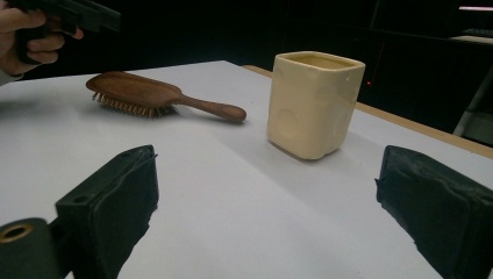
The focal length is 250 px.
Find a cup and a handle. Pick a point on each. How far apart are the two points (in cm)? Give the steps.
Cup: pixel (318, 78), depth ~ 24.6 cm
Handle: pixel (228, 112), depth ~ 36.1 cm
Offset across the image ~ 9.7 cm
Depth offset = 36.1 - 24.6 = 11.5 cm
Distance = sqrt(offset across the image**2 + depth offset**2) = sqrt(9.7**2 + 11.5**2) = 15.0 cm
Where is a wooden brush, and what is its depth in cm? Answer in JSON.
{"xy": [138, 95], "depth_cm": 35.2}
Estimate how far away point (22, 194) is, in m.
0.23
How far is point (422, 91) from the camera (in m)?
1.45
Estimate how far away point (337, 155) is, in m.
0.32
